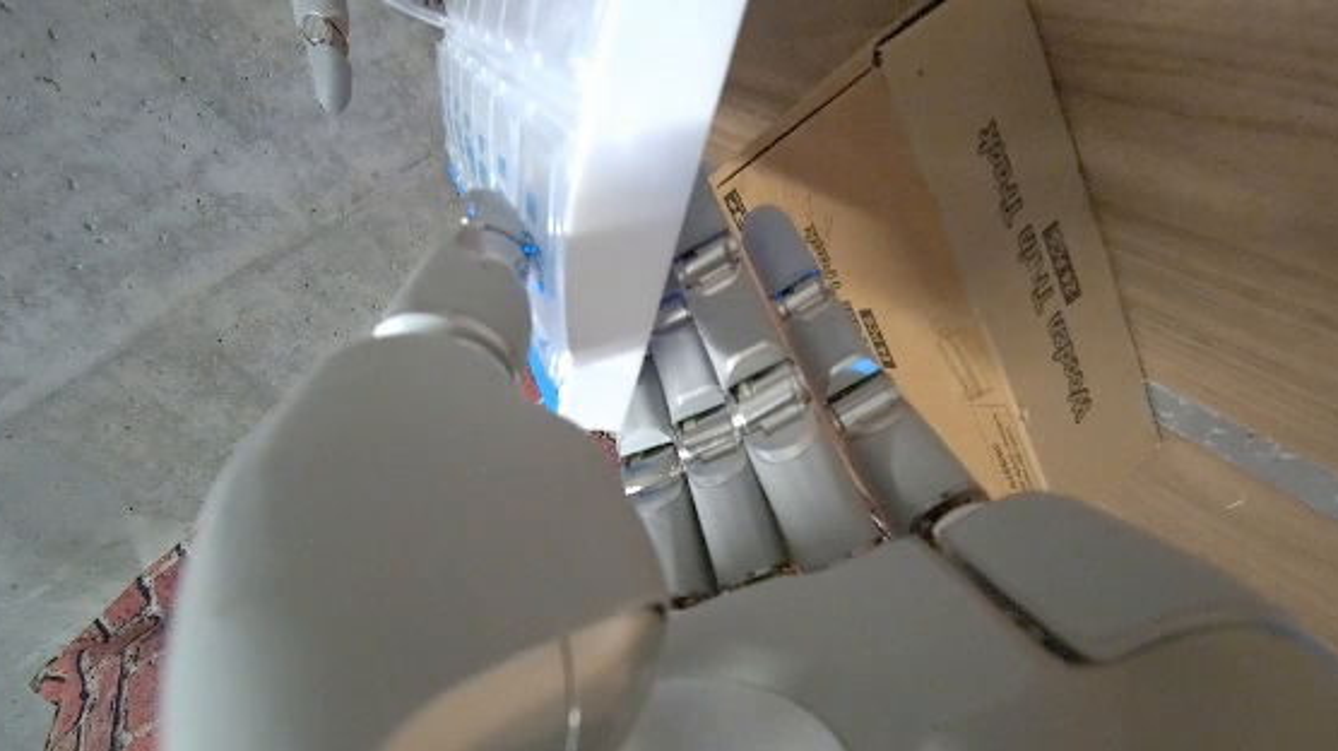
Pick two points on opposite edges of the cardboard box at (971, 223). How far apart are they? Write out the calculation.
Real size ≈ 20.9 cm
Edges: (843, 69), (1156, 444)
Size in pixels = sqrt((1156 - 843)^2 + (444 - 69)^2) = 488 px
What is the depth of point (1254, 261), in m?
0.185
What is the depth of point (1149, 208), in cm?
20.2
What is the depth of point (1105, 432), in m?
0.237
